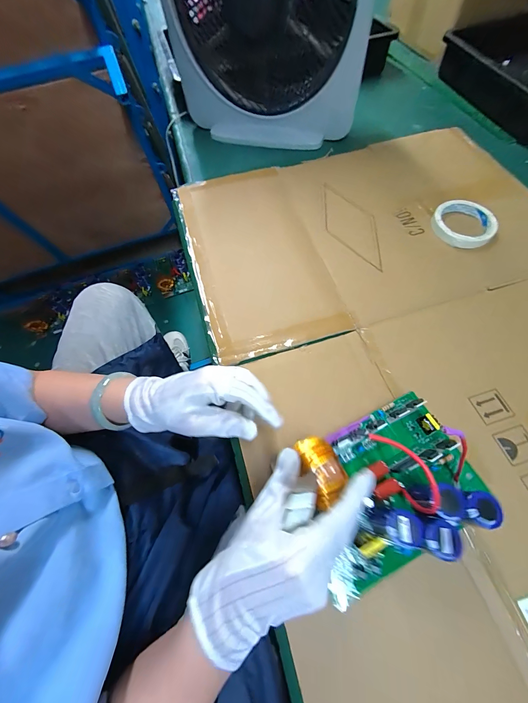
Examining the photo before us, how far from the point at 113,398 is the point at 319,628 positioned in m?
0.32

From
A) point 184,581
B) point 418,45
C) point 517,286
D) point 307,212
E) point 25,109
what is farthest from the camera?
point 418,45

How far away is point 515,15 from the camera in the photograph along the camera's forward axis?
26.15 inches

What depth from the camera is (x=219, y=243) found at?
1.603ft

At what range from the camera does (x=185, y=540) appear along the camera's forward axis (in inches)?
14.90

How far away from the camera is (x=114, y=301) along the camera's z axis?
0.52m

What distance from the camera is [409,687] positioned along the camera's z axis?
0.777ft

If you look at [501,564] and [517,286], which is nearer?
[501,564]

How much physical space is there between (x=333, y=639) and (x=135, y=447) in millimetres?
343

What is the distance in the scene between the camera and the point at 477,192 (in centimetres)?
48.8

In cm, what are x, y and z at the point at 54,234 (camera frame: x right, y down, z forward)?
(-65.2, -36.5, 86.9)

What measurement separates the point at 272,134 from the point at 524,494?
2.464ft

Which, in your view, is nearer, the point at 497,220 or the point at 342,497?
the point at 342,497

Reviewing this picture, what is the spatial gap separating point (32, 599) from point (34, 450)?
116 mm

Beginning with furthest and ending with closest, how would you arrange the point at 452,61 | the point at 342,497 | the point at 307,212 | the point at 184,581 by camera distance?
the point at 452,61 → the point at 307,212 → the point at 184,581 → the point at 342,497

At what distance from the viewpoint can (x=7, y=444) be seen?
0.24 meters

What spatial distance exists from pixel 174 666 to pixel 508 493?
36.8cm

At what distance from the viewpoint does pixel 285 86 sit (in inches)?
21.90

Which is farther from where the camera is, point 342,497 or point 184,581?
point 184,581

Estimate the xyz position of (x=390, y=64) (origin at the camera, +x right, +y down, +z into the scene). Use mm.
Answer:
(347, -787, 765)

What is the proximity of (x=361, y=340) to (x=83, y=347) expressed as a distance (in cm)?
45.8

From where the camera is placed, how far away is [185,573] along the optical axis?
35.3cm

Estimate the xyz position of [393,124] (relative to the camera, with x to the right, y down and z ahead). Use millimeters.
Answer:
(301, -531, 652)
